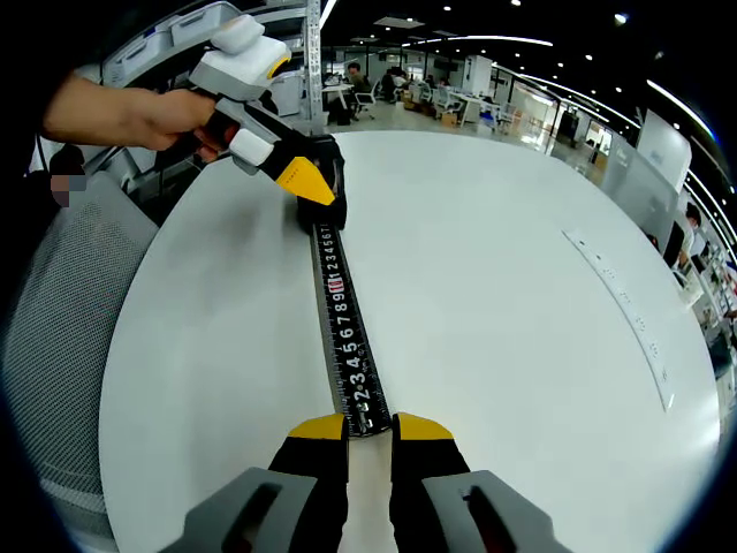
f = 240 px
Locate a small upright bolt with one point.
Not in this picture.
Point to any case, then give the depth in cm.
column 335, row 212, 21 centimetres
